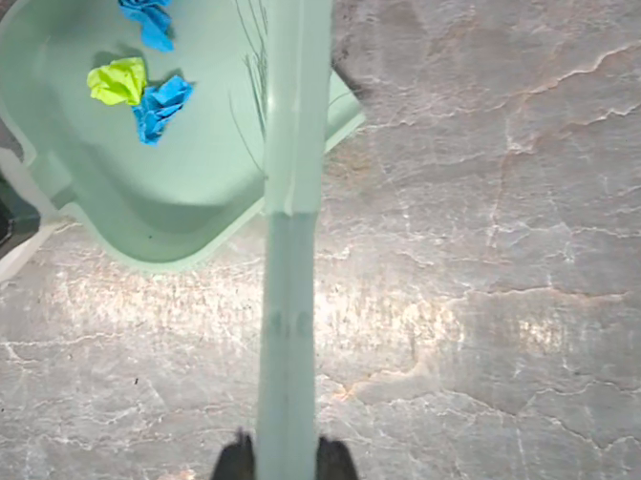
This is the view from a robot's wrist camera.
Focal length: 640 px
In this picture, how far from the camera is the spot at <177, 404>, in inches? 13.9 in
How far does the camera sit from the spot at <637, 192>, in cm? 28.7 cm
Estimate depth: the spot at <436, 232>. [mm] 306 mm
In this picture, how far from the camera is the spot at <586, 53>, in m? 0.273 m
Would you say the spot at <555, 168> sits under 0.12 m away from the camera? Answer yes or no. no
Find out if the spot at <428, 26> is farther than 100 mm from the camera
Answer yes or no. yes
